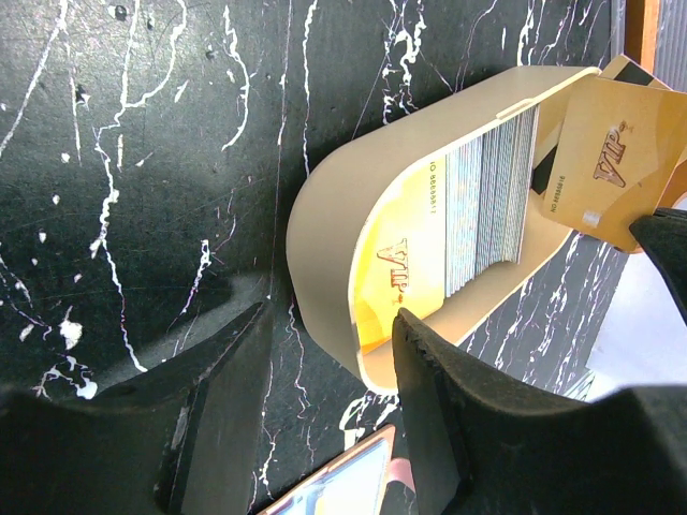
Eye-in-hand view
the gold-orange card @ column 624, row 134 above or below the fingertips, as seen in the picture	above
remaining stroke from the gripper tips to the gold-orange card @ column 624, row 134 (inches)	3.7
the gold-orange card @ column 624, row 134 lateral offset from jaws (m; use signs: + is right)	+0.139
